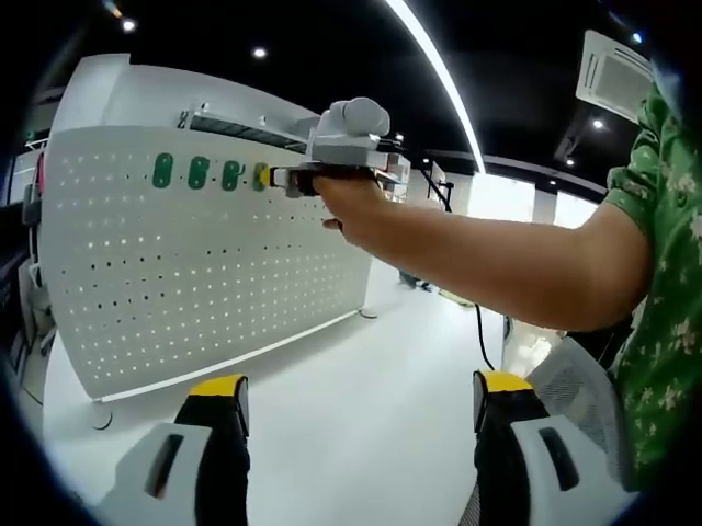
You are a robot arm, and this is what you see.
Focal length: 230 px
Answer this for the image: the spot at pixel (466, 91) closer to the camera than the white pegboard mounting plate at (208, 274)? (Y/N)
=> N
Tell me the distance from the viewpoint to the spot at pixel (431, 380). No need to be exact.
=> ~40 centimetres
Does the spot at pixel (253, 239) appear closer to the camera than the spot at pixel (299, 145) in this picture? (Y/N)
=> Y
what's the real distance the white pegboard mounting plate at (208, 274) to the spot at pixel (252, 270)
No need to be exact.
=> ~8 centimetres
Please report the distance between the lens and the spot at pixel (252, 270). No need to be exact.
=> ~35 centimetres
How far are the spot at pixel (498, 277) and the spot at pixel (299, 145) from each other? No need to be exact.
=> ~299 centimetres
